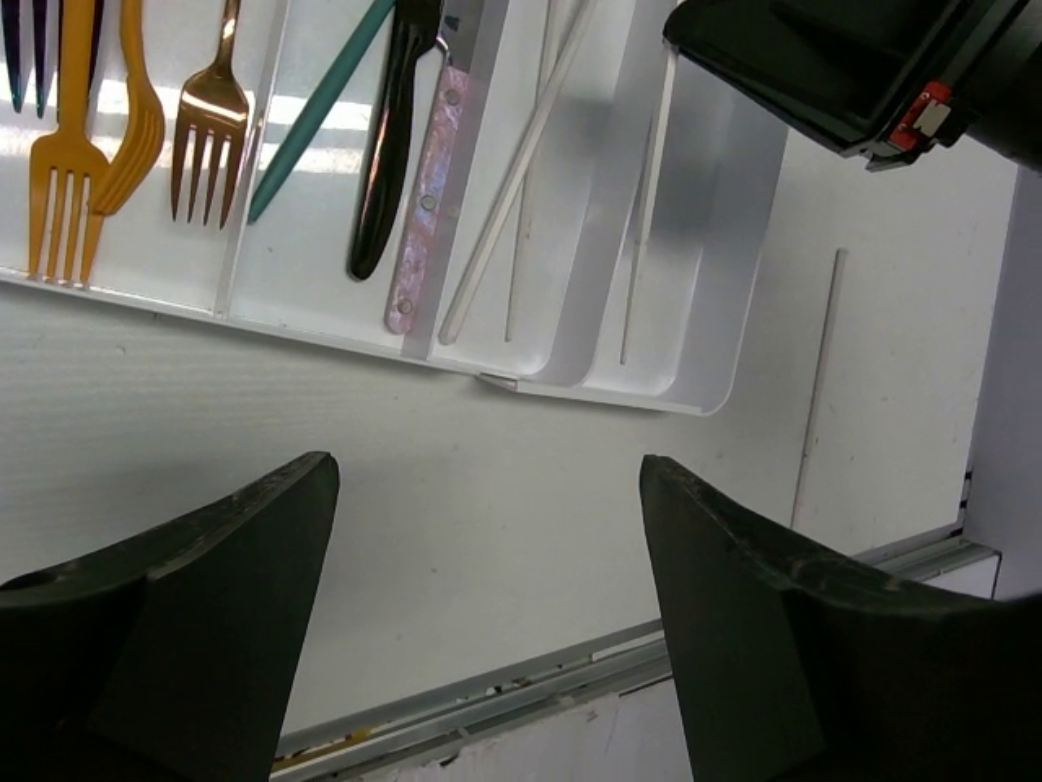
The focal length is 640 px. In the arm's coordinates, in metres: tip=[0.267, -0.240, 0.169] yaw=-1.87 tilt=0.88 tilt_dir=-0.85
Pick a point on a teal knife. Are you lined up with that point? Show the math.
Teal knife: pixel (319, 105)
Going straight down, the gripper lands at: (310, 384)
Offset right in the image ≈ 0.007 m
Offset up in the image ≈ 0.114 m
Image right, in the arm's axes = (cos(yaw), sin(yaw)) = (cos(-1.87), sin(-1.87)) = (-0.295, -0.956)
Image up, in the arm's axes = (-sin(yaw), cos(yaw)) = (0.956, -0.295)
Move = offset right × image right + offset up × image up = 0.007 × (-0.295, -0.956) + 0.114 × (0.956, -0.295) = (0.107, -0.040) m
New position = tip + move = (0.267, -0.240) + (0.107, -0.040) = (0.374, -0.280) m
Distance to move = √(0.107² + (-0.040)²) = 0.114 m
Lined up (within 0.02 m)? 0.114 ≥ 0.02, so no
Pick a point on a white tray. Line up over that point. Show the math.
White tray: pixel (272, 277)
Going straight down, the gripper lands at: (310, 384)
Offset right in the image ≈ -0.014 m
Offset up in the image ≈ 0.046 m
Image right, in the arm's axes = (cos(yaw), sin(yaw)) = (cos(-1.87), sin(-1.87)) = (-0.295, -0.956)
Image up, in the arm's axes = (-sin(yaw), cos(yaw)) = (0.956, -0.295)
Move = offset right × image right + offset up × image up = -0.014 × (-0.295, -0.956) + 0.046 × (0.956, -0.295) = (0.048, 0.000) m
New position = tip + move = (0.267, -0.240) + (0.048, 0.000) = (0.315, -0.240) m
Distance to move = √(0.048² + 0.000²) = 0.048 m
Lined up before the move (within 0.02 m)? 0.048 ≥ 0.02, so no
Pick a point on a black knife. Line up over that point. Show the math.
Black knife: pixel (381, 188)
Going straight down, the gripper lands at: (310, 384)
Offset right in the image ≈ 0.031 m
Offset up in the image ≈ 0.084 m
Image right, in the arm's axes = (cos(yaw), sin(yaw)) = (cos(-1.87), sin(-1.87)) = (-0.295, -0.956)
Image up, in the arm's axes = (-sin(yaw), cos(yaw)) = (0.956, -0.295)
Move = offset right × image right + offset up × image up = 0.031 × (-0.295, -0.956) + 0.084 × (0.956, -0.295) = (0.071, -0.054) m
New position = tip + move = (0.267, -0.240) + (0.071, -0.054) = (0.338, -0.294) m
Distance to move = √(0.071² + (-0.054)²) = 0.089 m
Lined up before the move (within 0.02 m)? 0.089 ≥ 0.02, so no
